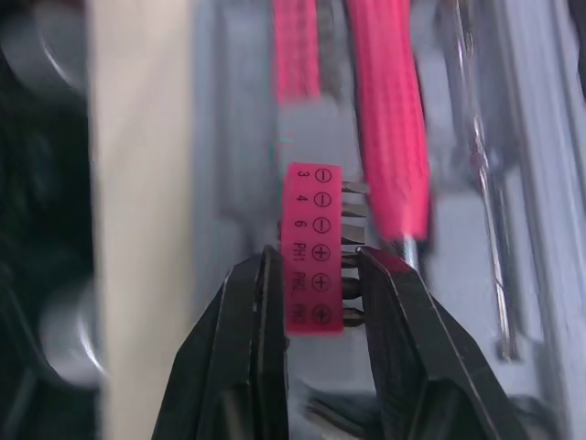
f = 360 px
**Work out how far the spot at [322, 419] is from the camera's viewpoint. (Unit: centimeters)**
11.3 centimeters

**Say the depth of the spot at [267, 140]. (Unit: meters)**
0.132 meters

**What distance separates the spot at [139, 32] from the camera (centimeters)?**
15.5 centimeters

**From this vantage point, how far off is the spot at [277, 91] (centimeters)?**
12.6 centimeters

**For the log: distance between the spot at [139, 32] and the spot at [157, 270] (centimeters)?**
10.4 centimeters

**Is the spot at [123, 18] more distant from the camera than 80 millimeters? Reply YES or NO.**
YES

